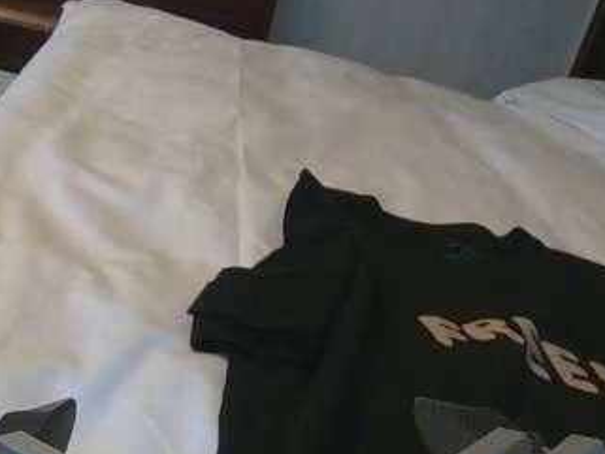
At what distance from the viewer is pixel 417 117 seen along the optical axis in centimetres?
126.4

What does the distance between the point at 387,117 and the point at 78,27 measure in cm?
59.7

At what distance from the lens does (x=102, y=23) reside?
138.6 cm

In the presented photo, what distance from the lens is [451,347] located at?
1.798ft

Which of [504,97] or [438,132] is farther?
[504,97]

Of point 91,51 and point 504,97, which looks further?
point 504,97

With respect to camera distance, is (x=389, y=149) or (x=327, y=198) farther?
(x=389, y=149)

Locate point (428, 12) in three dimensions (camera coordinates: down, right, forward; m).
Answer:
(-1.031, 0.595, 3.702)

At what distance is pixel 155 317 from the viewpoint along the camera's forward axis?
18.66 inches

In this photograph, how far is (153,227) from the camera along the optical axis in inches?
23.66

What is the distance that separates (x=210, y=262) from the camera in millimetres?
568

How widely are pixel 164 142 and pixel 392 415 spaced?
456 millimetres

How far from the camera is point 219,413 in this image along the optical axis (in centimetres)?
39.8

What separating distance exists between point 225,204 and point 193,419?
0.30 m

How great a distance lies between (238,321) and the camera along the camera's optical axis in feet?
1.52

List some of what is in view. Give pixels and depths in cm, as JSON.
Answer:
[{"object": "shirt", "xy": [507, 383], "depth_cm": 52.4}]

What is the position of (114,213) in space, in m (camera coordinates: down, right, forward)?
(-0.011, -0.157, 0.607)

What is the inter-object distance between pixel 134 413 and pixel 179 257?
194 millimetres
